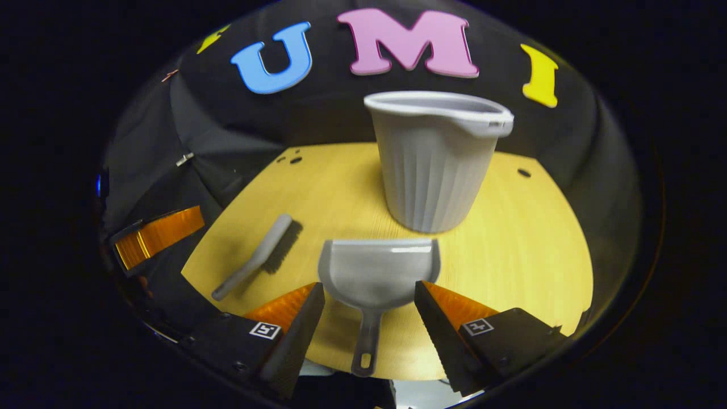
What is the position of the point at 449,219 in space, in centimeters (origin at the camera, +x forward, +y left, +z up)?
(29.0, -14.7, -2.1)

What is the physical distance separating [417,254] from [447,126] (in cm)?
22.4

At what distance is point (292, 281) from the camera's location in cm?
29.3

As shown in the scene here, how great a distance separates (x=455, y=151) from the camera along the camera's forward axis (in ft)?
0.607

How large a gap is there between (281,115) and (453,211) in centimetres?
70.3

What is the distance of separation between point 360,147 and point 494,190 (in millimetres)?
490

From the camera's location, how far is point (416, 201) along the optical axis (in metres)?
0.273

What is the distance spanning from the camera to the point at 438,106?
28.3cm

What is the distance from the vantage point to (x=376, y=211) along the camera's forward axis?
39.9 cm

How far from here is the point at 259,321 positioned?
71 mm

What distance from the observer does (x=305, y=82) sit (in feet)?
1.453

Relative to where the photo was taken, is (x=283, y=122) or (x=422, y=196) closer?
(x=422, y=196)

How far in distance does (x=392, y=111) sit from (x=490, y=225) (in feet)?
1.036

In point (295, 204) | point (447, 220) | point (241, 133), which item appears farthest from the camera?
point (241, 133)

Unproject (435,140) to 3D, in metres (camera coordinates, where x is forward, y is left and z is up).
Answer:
(0.182, -0.081, 0.088)

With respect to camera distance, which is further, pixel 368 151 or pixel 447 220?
pixel 368 151

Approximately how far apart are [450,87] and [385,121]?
0.416m

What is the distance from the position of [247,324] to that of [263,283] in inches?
11.20

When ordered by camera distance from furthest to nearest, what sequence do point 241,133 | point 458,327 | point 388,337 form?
point 241,133
point 388,337
point 458,327

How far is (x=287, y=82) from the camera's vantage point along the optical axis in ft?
1.430

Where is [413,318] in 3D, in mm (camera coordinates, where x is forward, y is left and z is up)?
(219, -73, -186)

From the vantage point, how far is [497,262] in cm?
25.3

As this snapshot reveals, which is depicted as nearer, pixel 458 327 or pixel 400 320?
pixel 458 327
